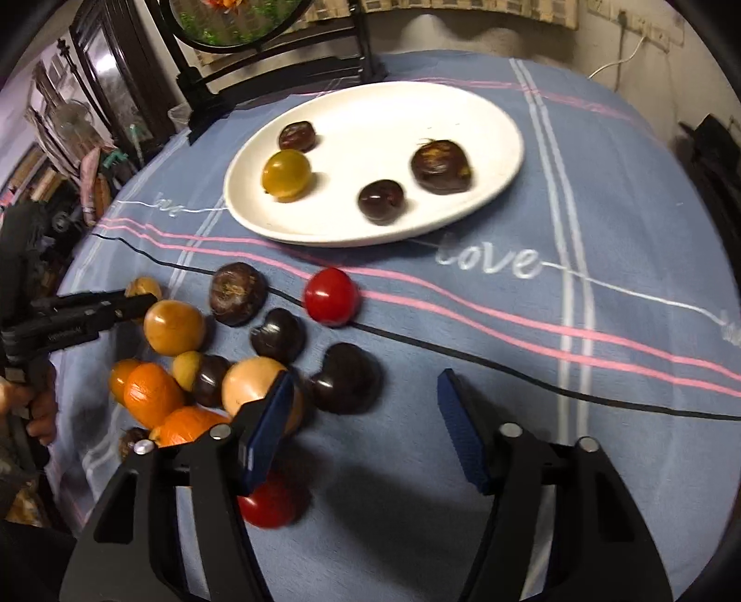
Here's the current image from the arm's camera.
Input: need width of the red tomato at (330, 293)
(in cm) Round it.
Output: Approx. 3 cm.
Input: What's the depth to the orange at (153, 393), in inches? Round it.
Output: Approx. 5 in.
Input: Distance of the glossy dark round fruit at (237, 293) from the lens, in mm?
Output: Approx. 169 mm.
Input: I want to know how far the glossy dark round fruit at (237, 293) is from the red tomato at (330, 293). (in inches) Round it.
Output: Approx. 3 in.
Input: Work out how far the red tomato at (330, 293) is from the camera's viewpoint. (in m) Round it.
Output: Approx. 0.15 m.
